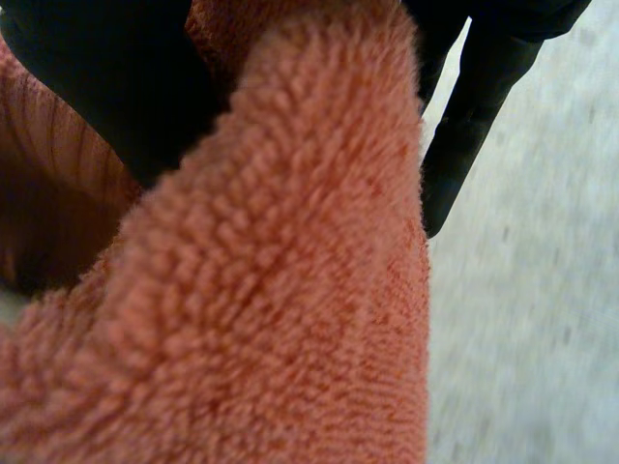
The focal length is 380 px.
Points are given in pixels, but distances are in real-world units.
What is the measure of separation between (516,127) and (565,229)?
16.0 cm

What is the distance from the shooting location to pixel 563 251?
18.15 inches

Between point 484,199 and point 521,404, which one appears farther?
point 484,199

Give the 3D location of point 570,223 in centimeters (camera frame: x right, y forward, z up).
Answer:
(32.9, 47.1, 0.6)

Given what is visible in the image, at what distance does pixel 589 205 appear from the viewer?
1.556 feet

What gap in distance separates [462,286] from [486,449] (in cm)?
17.8

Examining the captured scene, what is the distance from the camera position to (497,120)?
543mm

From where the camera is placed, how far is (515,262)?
46.8 centimetres

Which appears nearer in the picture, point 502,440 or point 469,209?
point 502,440

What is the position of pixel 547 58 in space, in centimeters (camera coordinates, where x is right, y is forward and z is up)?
(35.9, 56.1, 25.4)

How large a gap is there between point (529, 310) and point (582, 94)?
32.3 centimetres

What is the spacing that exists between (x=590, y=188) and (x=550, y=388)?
0.255 metres

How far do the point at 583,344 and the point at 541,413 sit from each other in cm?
9.1

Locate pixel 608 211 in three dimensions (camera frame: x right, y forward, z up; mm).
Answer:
(374, 466, 22)

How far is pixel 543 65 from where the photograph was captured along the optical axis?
55.8 centimetres

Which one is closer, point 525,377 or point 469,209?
point 525,377

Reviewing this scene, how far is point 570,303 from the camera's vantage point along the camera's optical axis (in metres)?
0.439

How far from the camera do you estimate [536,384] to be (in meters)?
0.417

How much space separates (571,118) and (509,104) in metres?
0.081

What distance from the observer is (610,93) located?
52.1 cm

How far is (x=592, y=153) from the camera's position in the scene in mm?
497
